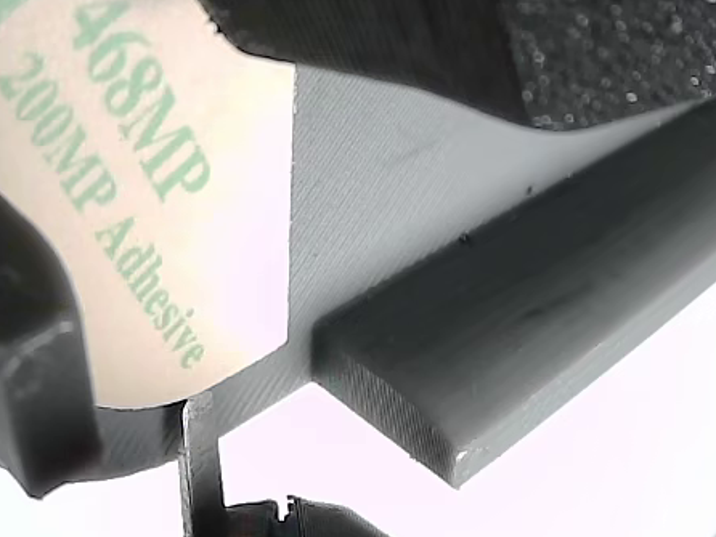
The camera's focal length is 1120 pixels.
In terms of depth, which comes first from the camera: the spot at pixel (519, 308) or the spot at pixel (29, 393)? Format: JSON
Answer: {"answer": "spot at pixel (29, 393)"}
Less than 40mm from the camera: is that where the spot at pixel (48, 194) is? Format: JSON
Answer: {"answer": false}
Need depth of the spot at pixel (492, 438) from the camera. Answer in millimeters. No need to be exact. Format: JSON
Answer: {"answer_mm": 112}
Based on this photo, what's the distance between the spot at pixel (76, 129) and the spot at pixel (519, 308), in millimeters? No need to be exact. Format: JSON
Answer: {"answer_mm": 60}
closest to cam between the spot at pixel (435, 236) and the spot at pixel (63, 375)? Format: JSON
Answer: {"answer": "spot at pixel (63, 375)"}
